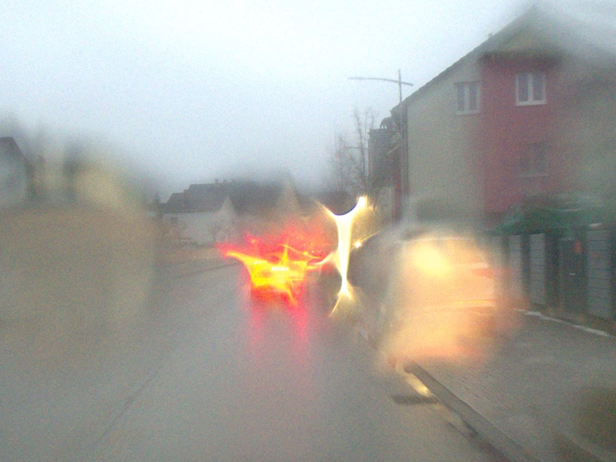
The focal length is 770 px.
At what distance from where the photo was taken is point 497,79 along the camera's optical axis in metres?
31.9

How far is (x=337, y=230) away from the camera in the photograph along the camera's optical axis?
39.0 meters

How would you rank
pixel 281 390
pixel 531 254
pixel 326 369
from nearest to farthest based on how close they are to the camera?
pixel 281 390 → pixel 326 369 → pixel 531 254

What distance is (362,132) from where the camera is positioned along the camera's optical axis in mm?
25327

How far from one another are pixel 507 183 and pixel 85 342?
2360 cm

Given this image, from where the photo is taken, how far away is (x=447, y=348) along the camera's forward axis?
12983mm

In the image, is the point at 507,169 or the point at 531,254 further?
the point at 507,169

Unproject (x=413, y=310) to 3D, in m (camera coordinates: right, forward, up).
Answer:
(1.76, 13.13, -1.27)

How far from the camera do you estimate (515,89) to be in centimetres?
3190

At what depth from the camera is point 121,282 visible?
2578 centimetres

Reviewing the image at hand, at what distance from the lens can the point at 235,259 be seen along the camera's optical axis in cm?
2249

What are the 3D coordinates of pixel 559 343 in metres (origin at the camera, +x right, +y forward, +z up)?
(3.73, 11.73, -1.60)

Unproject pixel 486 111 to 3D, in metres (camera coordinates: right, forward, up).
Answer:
(7.22, 32.02, 4.62)

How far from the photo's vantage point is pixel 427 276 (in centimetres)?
1315

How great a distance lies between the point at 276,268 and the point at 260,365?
41.6 ft

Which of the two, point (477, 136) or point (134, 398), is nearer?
point (134, 398)

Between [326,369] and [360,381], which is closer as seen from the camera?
[360,381]

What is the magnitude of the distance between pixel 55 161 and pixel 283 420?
1276 centimetres

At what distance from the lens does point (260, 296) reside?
22.6m

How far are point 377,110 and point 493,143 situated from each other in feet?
27.9

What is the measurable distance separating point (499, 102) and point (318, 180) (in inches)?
414

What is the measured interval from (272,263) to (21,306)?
850 cm

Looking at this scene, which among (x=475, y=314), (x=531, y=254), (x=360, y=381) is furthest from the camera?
(x=531, y=254)
